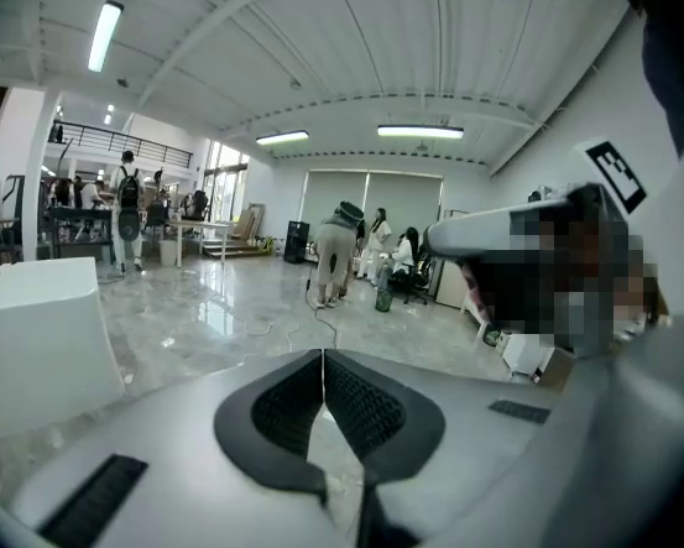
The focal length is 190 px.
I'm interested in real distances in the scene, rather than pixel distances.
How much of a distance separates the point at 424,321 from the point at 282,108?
4.125 metres

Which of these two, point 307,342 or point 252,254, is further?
point 252,254

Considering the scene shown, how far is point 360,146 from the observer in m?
3.722

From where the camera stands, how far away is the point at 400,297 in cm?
352.2

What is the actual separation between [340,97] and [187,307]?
342.5 cm

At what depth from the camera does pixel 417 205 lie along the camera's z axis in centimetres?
406.2

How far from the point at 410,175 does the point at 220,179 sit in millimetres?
6056

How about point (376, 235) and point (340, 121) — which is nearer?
point (340, 121)

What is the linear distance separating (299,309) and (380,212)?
308.3 cm

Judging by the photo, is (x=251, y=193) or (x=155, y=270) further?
(x=251, y=193)

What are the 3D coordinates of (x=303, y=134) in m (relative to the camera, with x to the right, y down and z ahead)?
(-0.633, -2.455, 2.722)

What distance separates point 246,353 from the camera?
1228mm

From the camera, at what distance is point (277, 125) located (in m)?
2.945

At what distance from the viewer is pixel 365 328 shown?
206.8 cm

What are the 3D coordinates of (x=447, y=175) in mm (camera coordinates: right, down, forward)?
(2420, -2174, 3643)

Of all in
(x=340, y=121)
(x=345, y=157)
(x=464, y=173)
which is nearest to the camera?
(x=340, y=121)

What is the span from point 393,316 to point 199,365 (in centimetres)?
226.7

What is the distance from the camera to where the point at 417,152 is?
3569mm

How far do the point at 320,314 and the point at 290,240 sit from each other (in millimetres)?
3052

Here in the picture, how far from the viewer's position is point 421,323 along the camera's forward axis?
2.456 meters

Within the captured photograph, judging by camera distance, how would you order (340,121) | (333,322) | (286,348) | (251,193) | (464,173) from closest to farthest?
(286,348) < (333,322) < (340,121) < (464,173) < (251,193)

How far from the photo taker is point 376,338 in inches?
74.67

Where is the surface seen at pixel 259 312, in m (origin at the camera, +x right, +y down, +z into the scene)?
(-0.877, 0.423, 1.873)
